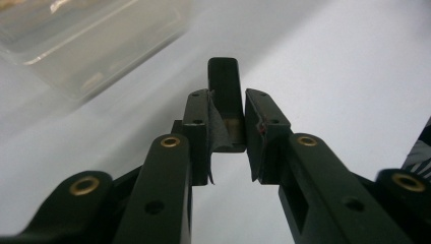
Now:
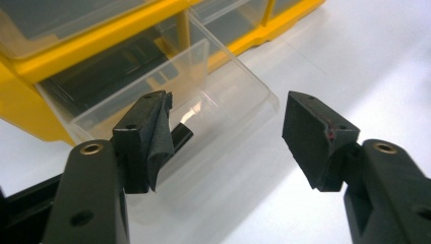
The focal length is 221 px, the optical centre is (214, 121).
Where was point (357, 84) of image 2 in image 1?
out of view
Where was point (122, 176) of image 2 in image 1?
on the gripper
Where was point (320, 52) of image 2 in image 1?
out of view
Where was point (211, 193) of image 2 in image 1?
[154, 96]
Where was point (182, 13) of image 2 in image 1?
out of view
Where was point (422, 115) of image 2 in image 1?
[387, 21]
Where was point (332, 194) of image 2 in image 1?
[293, 96]
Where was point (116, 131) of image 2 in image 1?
on the gripper
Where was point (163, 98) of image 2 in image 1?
on the gripper
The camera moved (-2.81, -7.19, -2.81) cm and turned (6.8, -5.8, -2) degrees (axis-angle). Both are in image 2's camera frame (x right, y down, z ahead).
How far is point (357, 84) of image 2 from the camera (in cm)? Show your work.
Match in image 1: out of view, so can't triangulate
Depth by eye ~ 28.5 cm
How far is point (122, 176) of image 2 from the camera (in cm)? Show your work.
Match in image 1: it moves with the camera, so can't triangulate
Depth by eye ~ 7.7 cm
